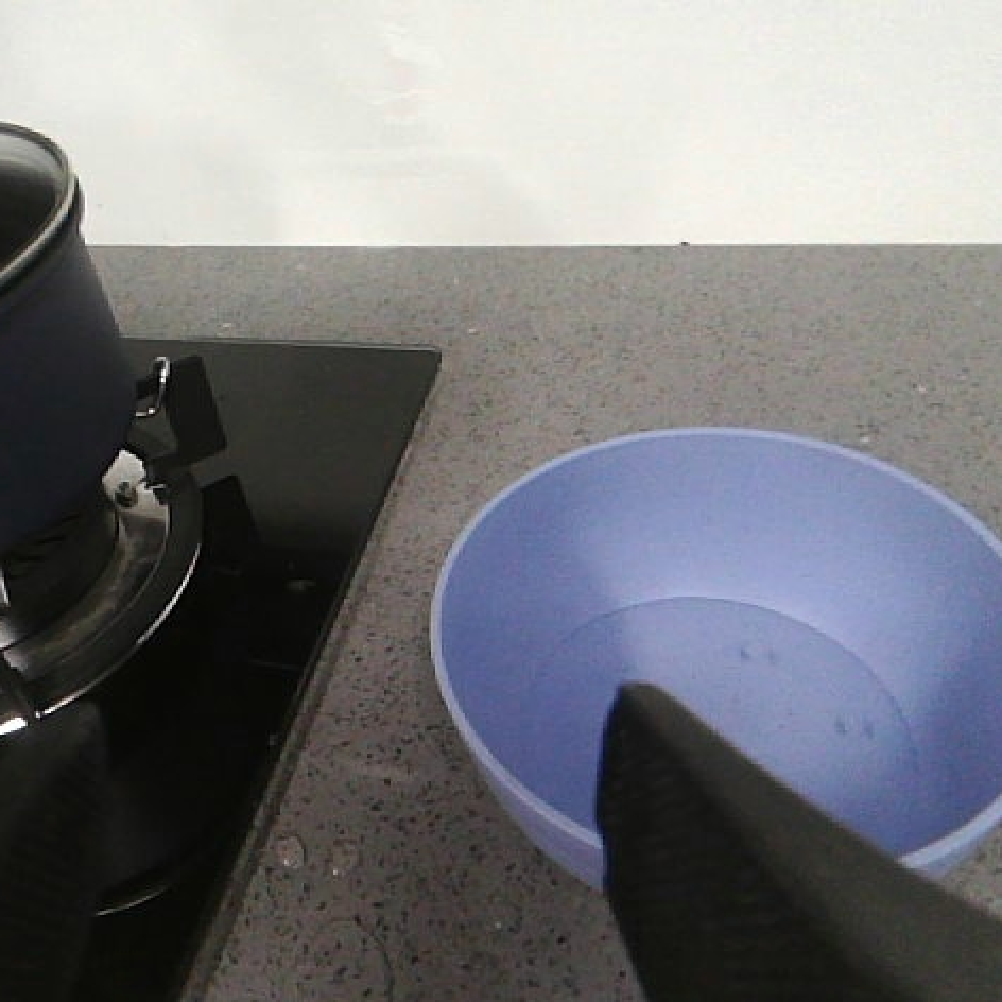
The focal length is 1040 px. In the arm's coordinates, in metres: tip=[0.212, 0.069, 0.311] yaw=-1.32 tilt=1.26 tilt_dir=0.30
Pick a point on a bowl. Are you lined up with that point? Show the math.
Bowl: pixel (820, 603)
Going straight down, the gripper lands: below the picture
Error right in the picture ≈ 0.116 m
Error up in the picture ≈ 0.151 m
Picture right, in the arm's axes = (cos(yaw), sin(yaw)) = (cos(-1.32), sin(-1.32)) = (0.248, -0.969)
Picture up, in the arm's axes = (-sin(yaw), cos(yaw)) = (0.969, 0.248)
Move = error right × picture right + error up × picture up = 0.116 × (0.248, -0.969) + 0.151 × (0.969, 0.248) = (0.175, -0.075) m
Goal = tip + move = (0.212, 0.069) + (0.175, -0.075) = (0.387, -0.006) m
Length of the move = √(0.175² + (-0.075)²) = 0.190 m
Lined up (within 0.02 m)? 0.190 ≥ 0.02, so no
